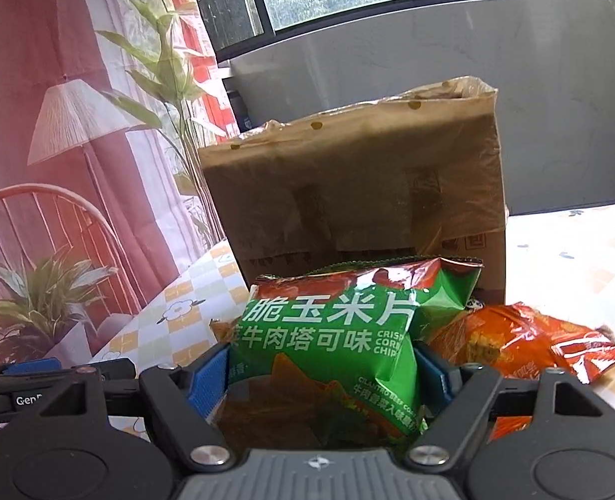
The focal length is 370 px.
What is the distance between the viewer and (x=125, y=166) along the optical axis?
0.640m

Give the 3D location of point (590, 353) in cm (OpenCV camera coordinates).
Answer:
(19.5, 7.1, 19.6)

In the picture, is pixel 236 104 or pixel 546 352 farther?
pixel 236 104

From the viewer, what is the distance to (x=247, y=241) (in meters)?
0.414

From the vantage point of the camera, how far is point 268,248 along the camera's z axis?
0.409 meters

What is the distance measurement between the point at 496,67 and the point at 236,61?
1135 millimetres

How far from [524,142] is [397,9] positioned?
80.1 cm

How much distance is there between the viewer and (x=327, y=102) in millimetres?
1527

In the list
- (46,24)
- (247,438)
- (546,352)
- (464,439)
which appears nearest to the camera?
(464,439)

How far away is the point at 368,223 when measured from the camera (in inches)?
13.85

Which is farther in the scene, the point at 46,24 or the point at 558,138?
the point at 558,138

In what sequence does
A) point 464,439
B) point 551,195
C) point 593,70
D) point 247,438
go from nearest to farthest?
point 464,439 < point 247,438 < point 593,70 < point 551,195

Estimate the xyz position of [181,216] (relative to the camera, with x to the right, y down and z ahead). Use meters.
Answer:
(-0.275, -0.074, 0.779)

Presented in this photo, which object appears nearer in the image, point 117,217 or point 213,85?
point 117,217

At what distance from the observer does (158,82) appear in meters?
0.717

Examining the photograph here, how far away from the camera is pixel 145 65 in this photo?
26.72 inches

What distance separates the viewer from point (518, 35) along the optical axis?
3.860 ft

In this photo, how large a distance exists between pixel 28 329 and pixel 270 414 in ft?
1.715

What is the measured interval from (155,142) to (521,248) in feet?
2.295

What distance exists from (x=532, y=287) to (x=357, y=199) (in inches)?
9.22

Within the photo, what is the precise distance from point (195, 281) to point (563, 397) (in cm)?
65.1

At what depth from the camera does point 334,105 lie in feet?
5.001

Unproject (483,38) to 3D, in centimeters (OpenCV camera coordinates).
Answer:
(71.4, -87.3, 122.7)
